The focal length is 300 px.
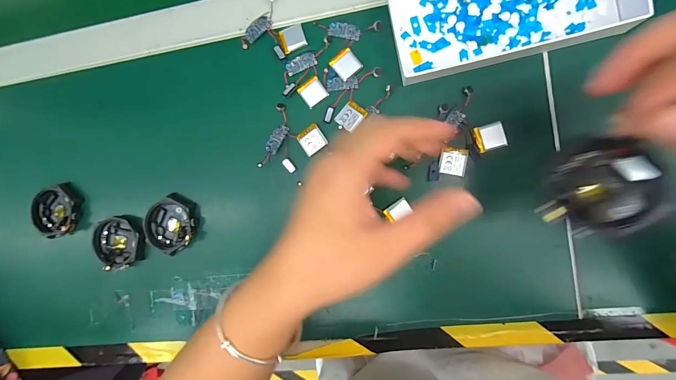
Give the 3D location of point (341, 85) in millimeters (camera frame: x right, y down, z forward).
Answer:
(3, -94, 272)

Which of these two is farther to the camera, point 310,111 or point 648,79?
point 310,111

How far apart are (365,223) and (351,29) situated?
191 millimetres

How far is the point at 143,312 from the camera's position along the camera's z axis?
306 millimetres

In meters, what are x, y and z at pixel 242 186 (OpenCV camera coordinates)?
(-0.132, -0.005, 0.423)

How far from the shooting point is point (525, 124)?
246 millimetres

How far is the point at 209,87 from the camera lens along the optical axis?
0.367 metres

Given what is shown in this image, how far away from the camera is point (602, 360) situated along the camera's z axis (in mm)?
947

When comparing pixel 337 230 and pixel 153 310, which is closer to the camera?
pixel 337 230

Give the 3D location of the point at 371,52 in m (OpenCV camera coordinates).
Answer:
(0.029, -0.121, 0.267)

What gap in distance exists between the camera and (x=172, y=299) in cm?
30.2

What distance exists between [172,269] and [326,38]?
261 millimetres

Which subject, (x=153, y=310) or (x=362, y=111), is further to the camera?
(x=153, y=310)

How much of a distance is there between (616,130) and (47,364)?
0.494m

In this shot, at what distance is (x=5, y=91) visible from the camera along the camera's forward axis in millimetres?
331

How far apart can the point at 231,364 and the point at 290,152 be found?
17.4cm

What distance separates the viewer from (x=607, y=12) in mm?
235

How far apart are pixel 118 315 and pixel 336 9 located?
362 mm

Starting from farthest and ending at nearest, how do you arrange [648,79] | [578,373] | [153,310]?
[578,373]
[153,310]
[648,79]

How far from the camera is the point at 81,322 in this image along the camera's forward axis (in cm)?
31.8

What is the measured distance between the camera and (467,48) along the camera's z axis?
0.827 feet

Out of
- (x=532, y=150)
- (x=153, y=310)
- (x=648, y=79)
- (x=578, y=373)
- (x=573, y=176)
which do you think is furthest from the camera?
(x=578, y=373)

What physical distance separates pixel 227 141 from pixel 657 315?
46.1 cm
